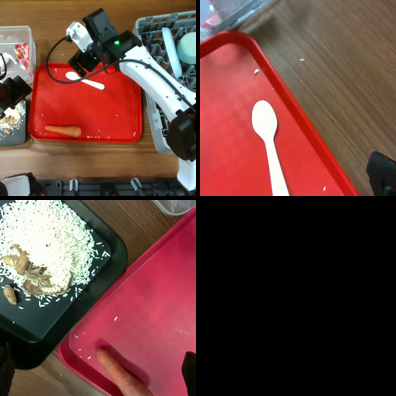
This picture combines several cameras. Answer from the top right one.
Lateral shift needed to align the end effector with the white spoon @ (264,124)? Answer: Roughly 2.1 cm to the left.
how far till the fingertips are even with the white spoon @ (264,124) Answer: 14.6 cm more.
